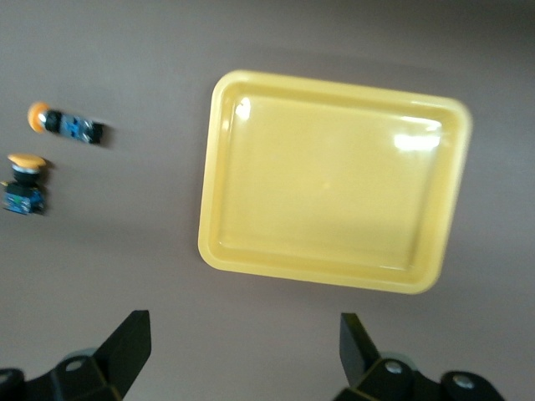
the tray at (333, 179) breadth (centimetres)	33.5
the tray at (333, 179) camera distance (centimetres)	45.0
